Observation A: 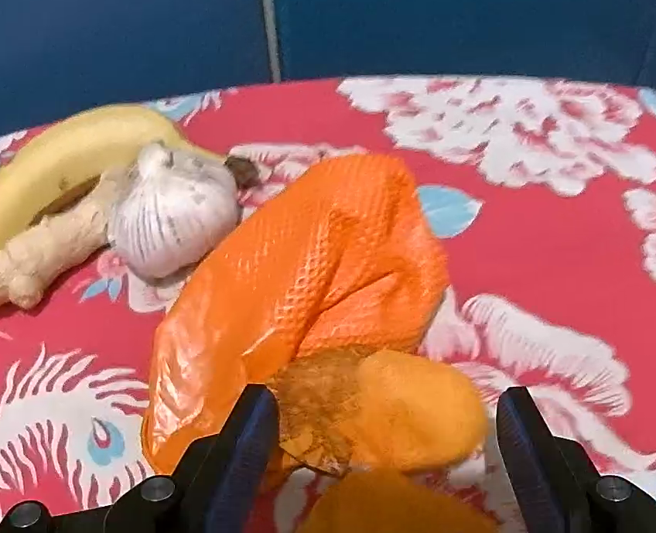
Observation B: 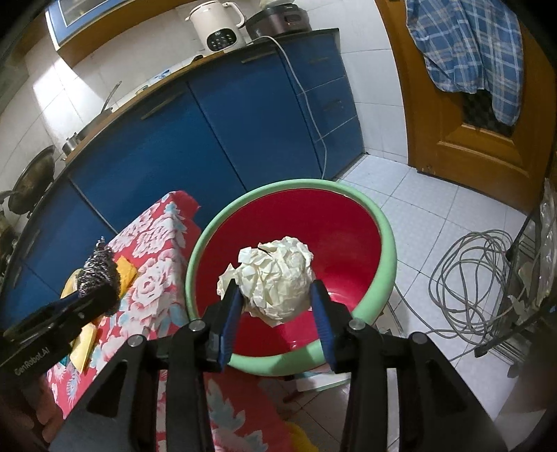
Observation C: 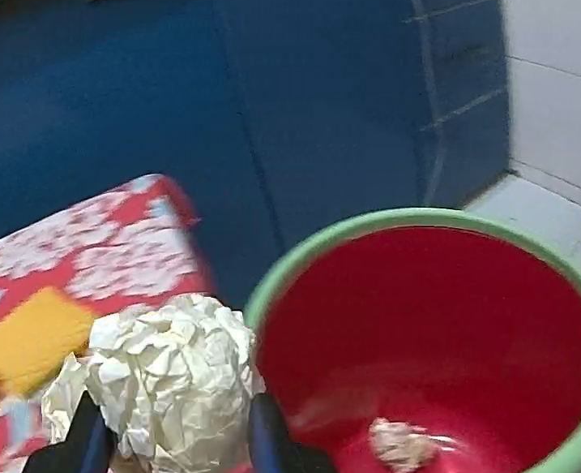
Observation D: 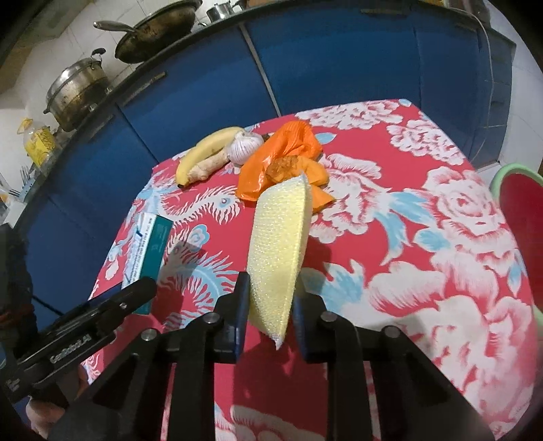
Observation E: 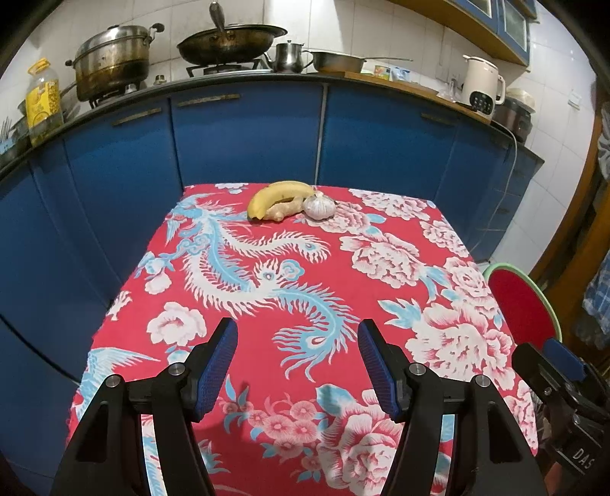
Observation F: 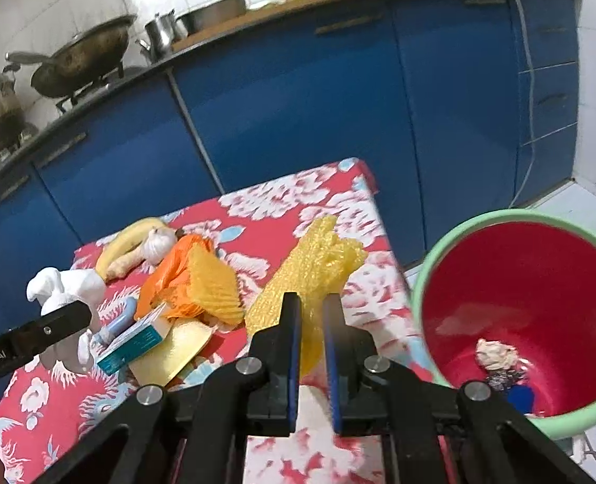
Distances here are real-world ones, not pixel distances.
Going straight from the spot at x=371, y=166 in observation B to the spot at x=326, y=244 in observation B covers 37 inches.
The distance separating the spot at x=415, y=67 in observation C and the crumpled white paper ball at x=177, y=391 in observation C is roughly 38 inches.
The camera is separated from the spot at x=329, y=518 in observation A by 5 inches.
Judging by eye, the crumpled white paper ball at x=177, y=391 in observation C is 4 inches from the camera.
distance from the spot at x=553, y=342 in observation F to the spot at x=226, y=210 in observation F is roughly 20 inches
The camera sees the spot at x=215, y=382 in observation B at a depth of 6 inches.
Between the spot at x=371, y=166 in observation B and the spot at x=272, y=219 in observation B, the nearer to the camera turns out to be the spot at x=272, y=219 in observation B.
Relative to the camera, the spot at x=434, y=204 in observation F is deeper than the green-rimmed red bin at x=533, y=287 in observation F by 20 inches.
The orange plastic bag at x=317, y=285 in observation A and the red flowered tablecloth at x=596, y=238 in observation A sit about 5 inches from each other.
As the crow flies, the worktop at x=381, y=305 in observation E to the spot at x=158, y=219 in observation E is 26 inches.
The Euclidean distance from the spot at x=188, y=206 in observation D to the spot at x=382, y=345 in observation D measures 11 inches.
